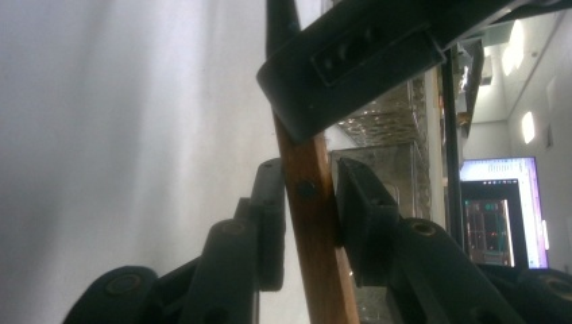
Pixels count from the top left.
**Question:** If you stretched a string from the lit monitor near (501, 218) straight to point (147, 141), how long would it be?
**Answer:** About 187.7 centimeters.

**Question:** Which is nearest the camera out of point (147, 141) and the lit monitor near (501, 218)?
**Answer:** Point (147, 141) is nearer the lens.

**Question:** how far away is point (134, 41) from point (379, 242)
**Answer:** 10.9 centimeters or so.

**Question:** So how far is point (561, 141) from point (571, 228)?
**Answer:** About 83.2 centimeters.

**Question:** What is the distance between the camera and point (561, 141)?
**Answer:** About 278.3 centimeters from the camera.

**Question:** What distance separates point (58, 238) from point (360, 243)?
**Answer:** 8.4 centimeters

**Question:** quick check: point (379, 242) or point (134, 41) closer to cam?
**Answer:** Looks like point (379, 242).

